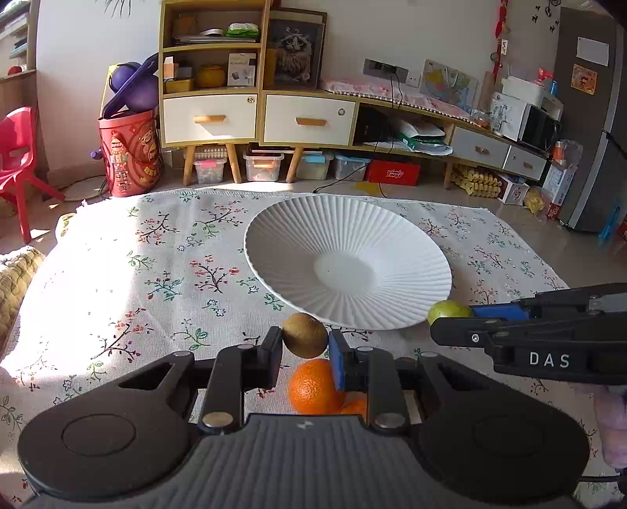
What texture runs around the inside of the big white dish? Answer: Radiating ridges
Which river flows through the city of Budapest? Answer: The Danube flows through Budapest.
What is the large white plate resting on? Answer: A cloth-covered table
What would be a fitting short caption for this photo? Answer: Gripper holding fruit by a white plate
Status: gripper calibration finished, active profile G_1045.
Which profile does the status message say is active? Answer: The active profile is G_1045.
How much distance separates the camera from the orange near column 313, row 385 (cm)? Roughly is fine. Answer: 17
